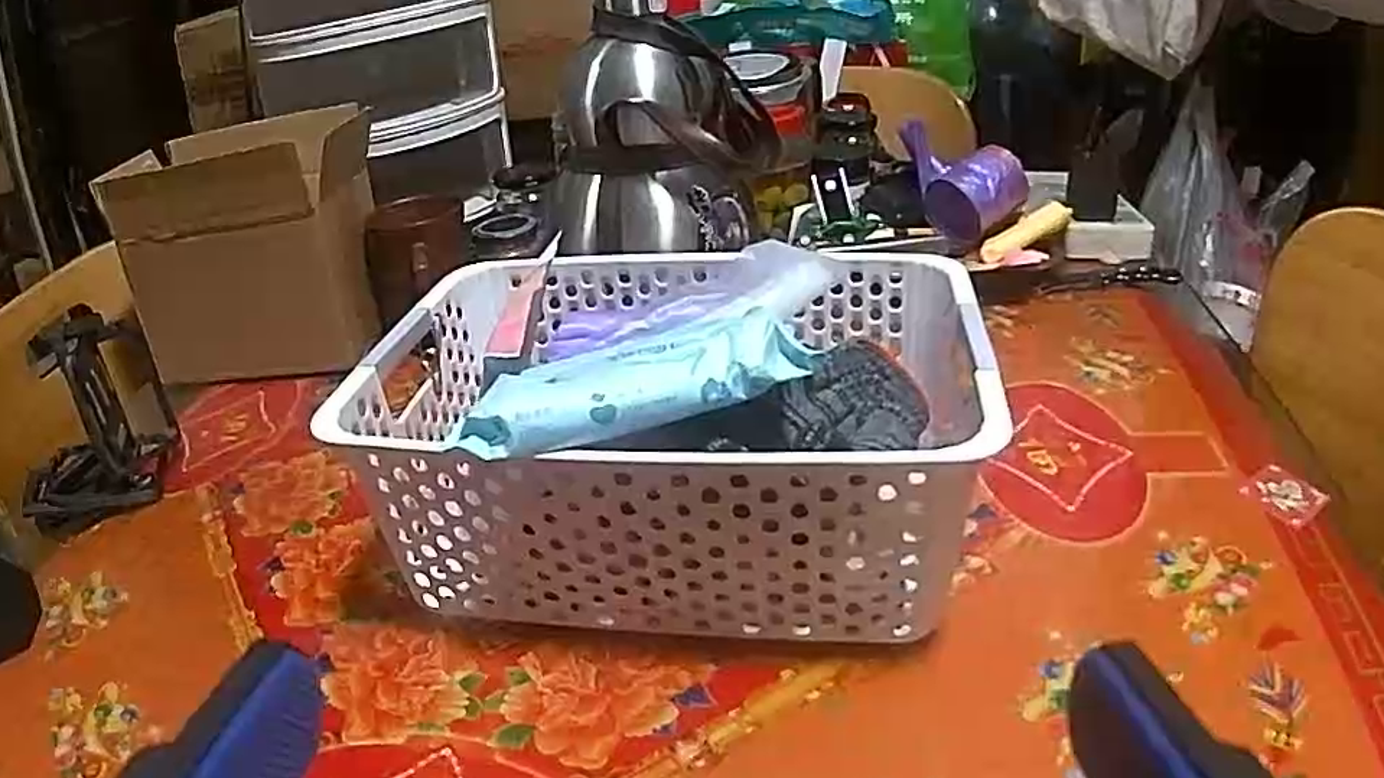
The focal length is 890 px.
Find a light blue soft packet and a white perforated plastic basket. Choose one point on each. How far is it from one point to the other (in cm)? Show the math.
Light blue soft packet: pixel (603, 394), depth ~ 34.3 cm
White perforated plastic basket: pixel (772, 544), depth ~ 35.9 cm
Offset across the image ~ 9.1 cm
Depth offset = 35.9 - 34.3 = 1.6 cm
Total distance = sqrt(offset across the image**2 + depth offset**2) = sqrt(9.1**2 + 1.6**2) = 9.2 cm
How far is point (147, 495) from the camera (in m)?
0.55
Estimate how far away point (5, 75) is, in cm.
81.1
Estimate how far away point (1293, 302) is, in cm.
72.0
